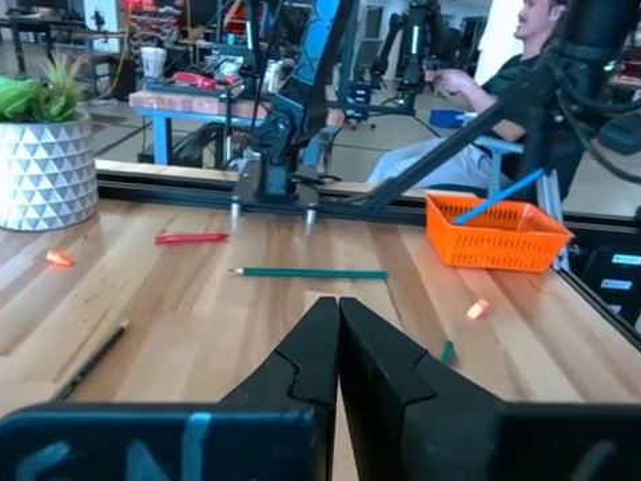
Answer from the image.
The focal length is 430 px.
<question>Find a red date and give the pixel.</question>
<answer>not in this picture</answer>
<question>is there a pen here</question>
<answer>yes</answer>
